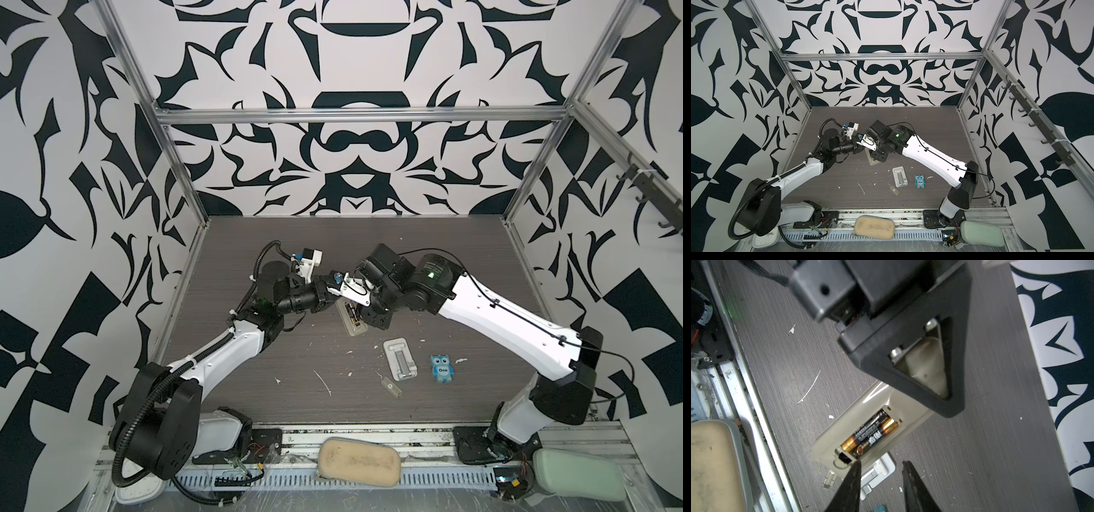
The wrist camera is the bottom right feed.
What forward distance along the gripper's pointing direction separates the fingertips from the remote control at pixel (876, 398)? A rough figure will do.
The remote control at pixel (876, 398): 0.03 m.
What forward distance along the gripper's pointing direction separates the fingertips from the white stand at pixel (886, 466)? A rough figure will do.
The white stand at pixel (886, 466): 0.15 m.
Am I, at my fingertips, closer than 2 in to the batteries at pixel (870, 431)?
Yep
